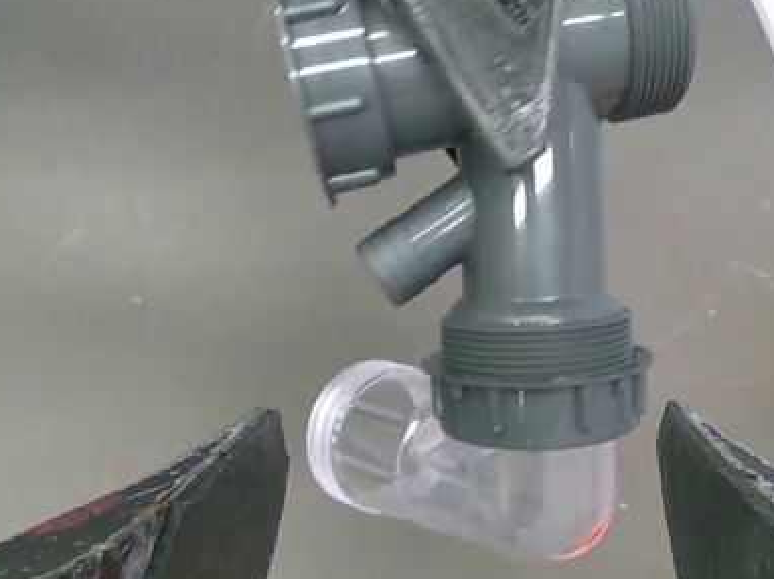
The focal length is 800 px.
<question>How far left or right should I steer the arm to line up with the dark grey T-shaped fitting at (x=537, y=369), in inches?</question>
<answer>0.6in to the right</answer>
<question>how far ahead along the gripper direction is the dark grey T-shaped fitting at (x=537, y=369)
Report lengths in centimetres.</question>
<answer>Roughly 4.5cm</answer>
